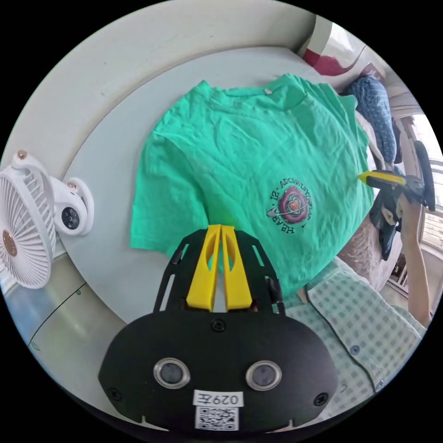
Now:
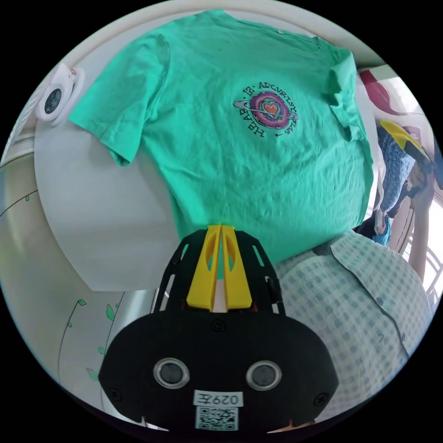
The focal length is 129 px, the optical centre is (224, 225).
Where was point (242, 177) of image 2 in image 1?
[283, 266]
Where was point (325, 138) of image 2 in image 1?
[333, 200]
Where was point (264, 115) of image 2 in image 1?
[291, 214]
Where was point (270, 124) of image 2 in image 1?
[297, 220]
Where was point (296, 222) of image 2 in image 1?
[326, 270]
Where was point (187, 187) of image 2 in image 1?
hidden
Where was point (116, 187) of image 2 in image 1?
hidden
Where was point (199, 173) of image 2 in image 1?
hidden
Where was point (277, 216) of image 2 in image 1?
[311, 274]
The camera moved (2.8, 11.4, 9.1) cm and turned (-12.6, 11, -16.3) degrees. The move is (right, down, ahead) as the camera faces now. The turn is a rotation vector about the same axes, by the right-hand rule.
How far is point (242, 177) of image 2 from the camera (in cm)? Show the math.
Match in image 1: (283, 266)
Lens distortion: too large to triangulate
Depth ≈ 17.1 cm
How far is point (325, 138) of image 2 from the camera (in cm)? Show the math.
Match in image 1: (333, 200)
Lens distortion: too large to triangulate
Depth ≈ 15.8 cm
